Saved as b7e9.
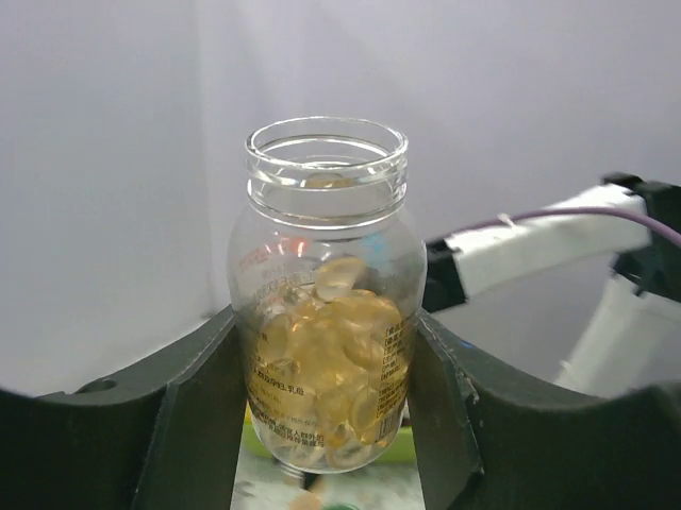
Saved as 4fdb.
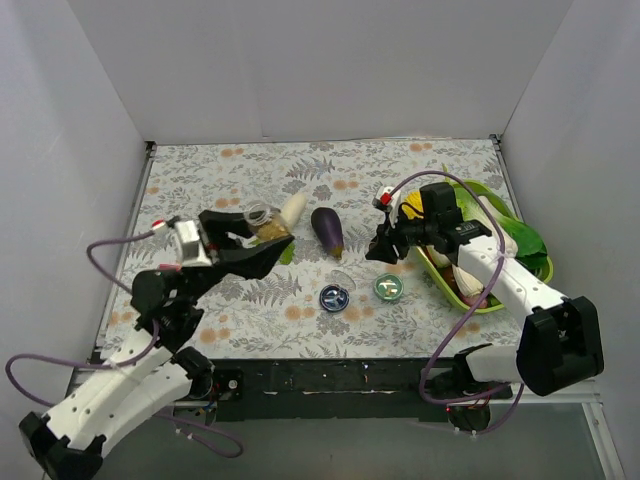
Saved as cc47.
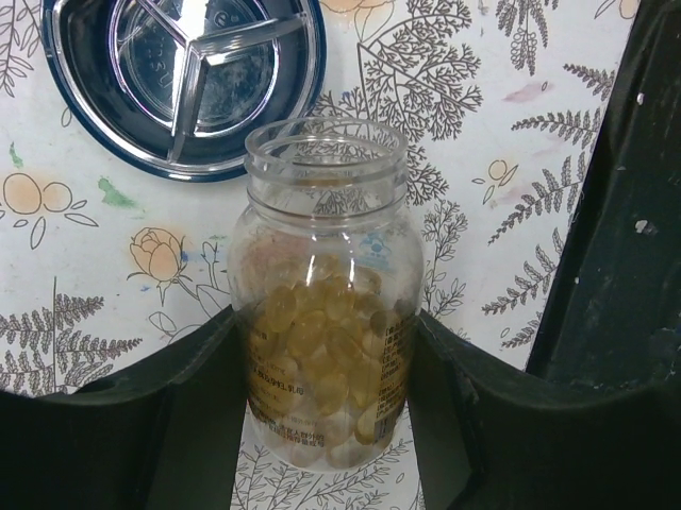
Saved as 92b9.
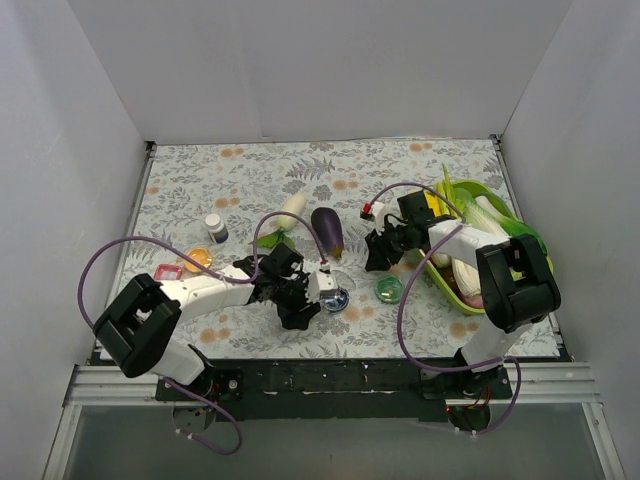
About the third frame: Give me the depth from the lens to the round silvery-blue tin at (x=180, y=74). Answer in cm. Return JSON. {"result_cm": 12.3}
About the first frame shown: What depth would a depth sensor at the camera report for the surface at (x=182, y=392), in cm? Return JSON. {"result_cm": 7.7}
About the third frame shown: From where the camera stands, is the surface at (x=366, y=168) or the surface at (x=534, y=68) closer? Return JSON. {"result": "surface at (x=366, y=168)"}
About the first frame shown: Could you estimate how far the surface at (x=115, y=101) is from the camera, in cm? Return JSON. {"result_cm": 74.2}
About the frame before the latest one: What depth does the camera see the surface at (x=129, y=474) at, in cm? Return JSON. {"result_cm": 6.2}
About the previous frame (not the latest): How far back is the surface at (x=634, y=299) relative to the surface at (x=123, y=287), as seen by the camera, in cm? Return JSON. {"result_cm": 4.3}
